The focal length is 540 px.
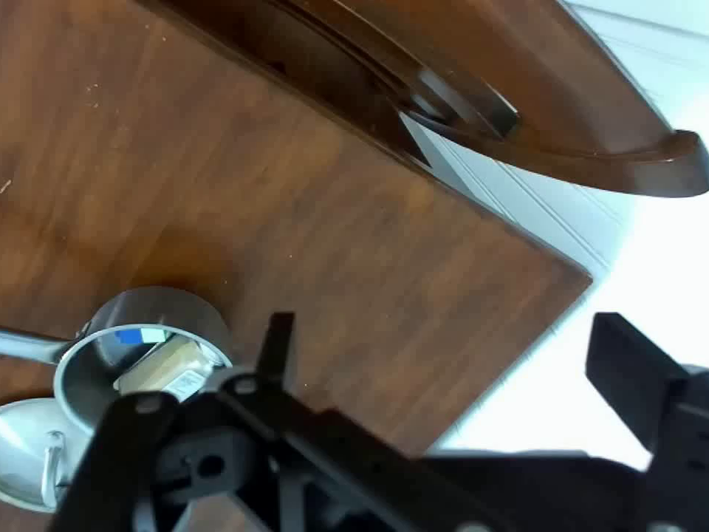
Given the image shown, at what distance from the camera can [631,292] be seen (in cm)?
62.4

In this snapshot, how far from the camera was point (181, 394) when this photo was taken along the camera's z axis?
0.507 m

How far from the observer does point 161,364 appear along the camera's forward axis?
500 mm

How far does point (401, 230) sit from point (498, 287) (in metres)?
0.139

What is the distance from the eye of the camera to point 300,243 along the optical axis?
1.668 ft

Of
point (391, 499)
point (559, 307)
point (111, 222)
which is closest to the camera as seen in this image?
point (391, 499)

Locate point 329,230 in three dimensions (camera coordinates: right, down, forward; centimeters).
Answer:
(-2.3, -3.3, 50.7)

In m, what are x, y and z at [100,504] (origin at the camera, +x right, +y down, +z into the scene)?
(-0.038, 0.036, 0.081)

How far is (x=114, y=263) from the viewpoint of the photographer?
1.584 ft

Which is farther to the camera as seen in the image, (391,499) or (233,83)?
(233,83)

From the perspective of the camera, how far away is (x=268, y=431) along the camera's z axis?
3.84 inches

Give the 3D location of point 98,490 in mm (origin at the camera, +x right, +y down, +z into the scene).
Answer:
(-40, 35, 84)

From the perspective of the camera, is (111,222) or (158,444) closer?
(158,444)

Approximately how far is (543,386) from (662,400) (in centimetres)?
58.2

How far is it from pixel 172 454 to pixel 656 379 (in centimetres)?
10.9

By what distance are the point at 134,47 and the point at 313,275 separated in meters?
0.249

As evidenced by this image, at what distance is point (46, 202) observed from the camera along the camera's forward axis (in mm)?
442

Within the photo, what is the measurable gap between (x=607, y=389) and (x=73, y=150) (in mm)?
418

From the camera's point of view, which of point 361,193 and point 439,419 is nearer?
point 361,193

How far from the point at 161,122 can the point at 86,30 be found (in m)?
0.078

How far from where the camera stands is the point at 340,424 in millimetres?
94

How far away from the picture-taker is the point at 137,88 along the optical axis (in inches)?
16.09

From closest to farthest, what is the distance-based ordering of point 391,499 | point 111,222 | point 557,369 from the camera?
point 391,499, point 111,222, point 557,369
